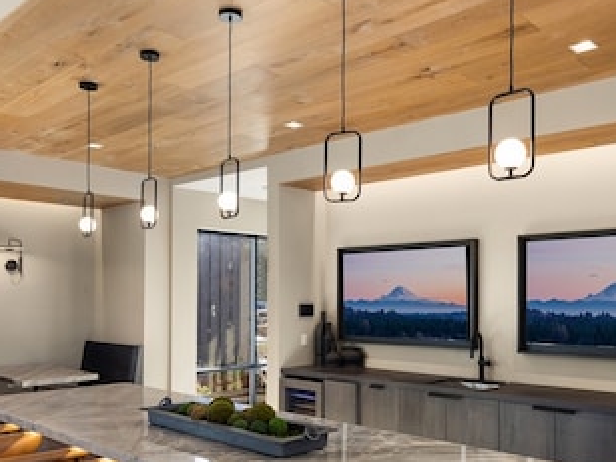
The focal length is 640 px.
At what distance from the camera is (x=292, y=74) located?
3.86m

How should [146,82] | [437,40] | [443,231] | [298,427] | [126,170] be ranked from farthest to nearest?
[126,170] > [443,231] > [146,82] > [437,40] > [298,427]

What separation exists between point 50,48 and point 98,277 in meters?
4.60

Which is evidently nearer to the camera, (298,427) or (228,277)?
(298,427)

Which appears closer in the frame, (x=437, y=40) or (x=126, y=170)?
(x=437, y=40)

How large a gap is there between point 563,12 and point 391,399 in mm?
3089

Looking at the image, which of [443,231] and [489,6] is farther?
[443,231]

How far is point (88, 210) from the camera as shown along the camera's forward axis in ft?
14.6

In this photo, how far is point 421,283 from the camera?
18.0 feet

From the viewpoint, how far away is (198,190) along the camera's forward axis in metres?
7.39

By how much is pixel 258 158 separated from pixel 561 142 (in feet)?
9.47

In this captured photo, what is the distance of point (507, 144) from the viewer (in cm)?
226

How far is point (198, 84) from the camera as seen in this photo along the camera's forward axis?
407cm

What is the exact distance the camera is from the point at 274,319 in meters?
5.90

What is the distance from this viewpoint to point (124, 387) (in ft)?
13.3

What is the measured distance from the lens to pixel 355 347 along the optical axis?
5940 millimetres

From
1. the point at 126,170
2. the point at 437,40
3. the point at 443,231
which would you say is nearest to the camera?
the point at 437,40

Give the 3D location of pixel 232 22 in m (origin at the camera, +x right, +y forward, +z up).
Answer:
(-0.36, 3.14, 0.99)

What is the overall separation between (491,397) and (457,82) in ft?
6.92

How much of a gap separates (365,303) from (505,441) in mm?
2043

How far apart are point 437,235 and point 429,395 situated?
1.45 m

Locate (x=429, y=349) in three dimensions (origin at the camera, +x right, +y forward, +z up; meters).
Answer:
(1.06, 5.41, -1.03)

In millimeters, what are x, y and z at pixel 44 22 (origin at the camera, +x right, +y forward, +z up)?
(-1247, 3177, 984)
